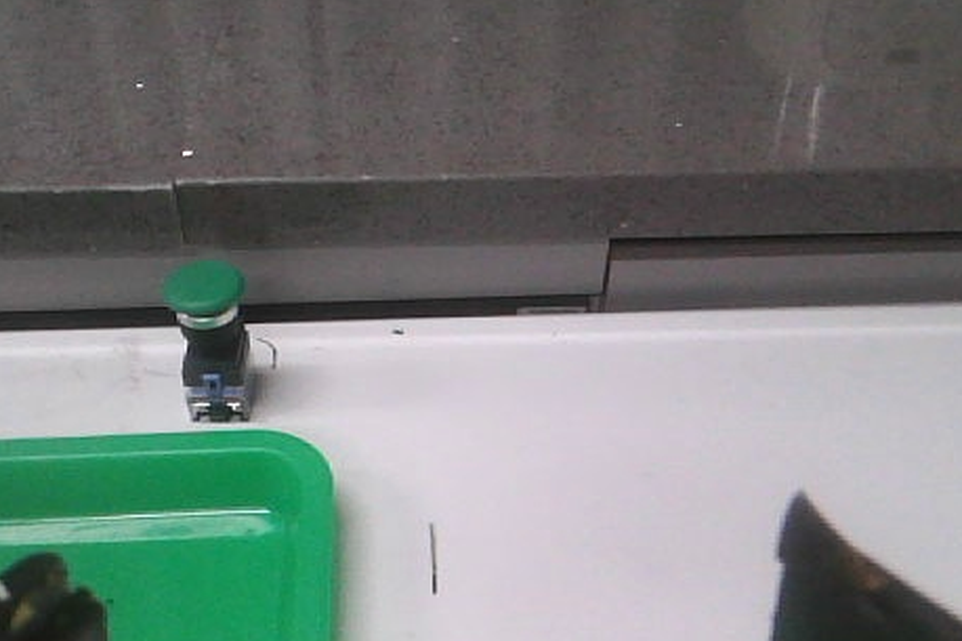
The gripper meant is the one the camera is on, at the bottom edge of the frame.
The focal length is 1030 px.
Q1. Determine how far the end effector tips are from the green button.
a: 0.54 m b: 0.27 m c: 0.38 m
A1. c

